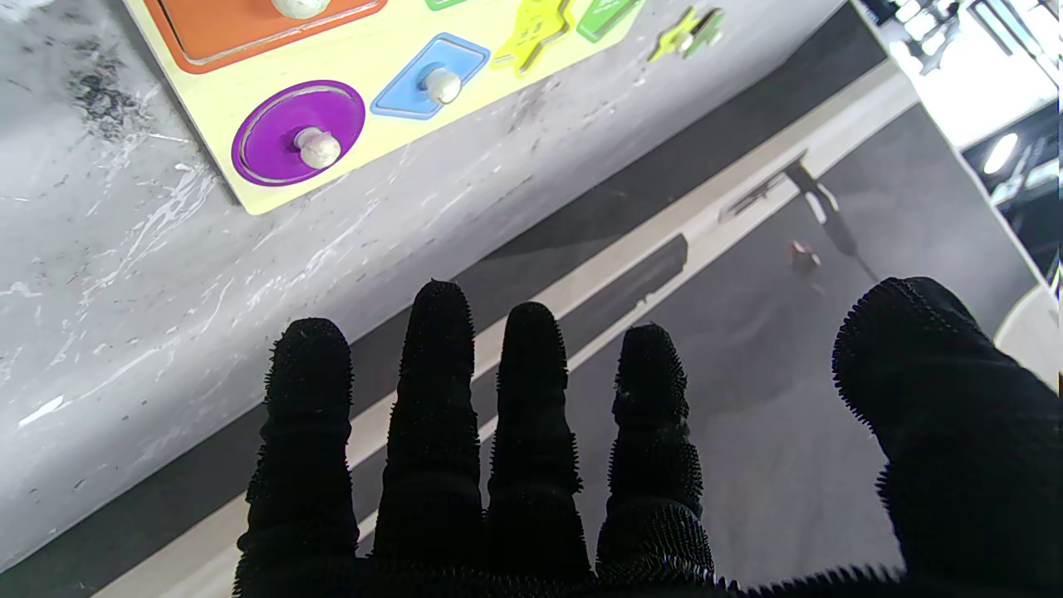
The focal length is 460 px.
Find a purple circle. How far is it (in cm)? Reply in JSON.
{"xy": [322, 105], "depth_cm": 15.3}
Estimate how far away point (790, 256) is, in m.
0.70
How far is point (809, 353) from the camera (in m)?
0.68
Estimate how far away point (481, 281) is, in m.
0.54
